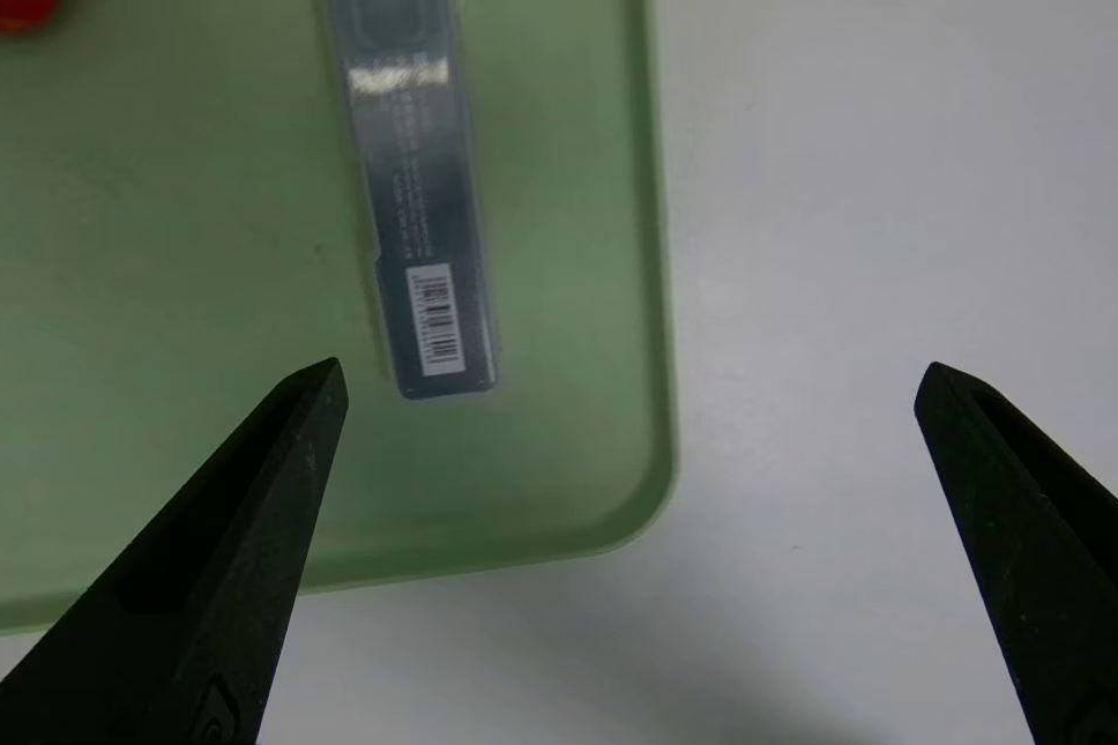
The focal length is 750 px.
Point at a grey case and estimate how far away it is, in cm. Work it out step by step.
Pixel: (420, 231)
Edges: (368, 201), (473, 187)
Size in the image = sqrt((473 - 368)^2 + (201 - 187)^2) = 106 px
Physical size: about 3.1 cm
Distance = focal length * physical size / size in the image = 750 * 3.1 / 106 = 21.9 cm
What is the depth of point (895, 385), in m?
0.27
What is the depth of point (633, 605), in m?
0.29
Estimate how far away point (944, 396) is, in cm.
11.0
